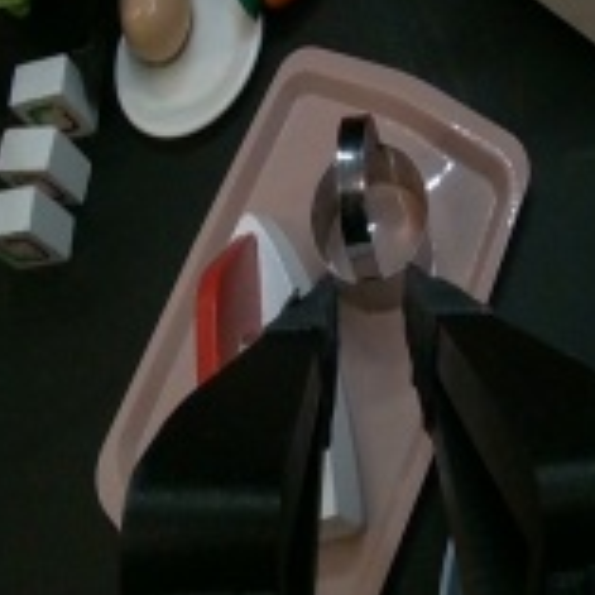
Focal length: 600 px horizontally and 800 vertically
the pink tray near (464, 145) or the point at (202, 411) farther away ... the pink tray near (464, 145)
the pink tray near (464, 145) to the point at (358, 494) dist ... 145 millimetres
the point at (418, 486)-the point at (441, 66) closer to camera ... the point at (418, 486)
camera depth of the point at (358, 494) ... 277 millimetres
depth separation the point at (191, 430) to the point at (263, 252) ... 236 millimetres
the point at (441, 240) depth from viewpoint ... 305 millimetres
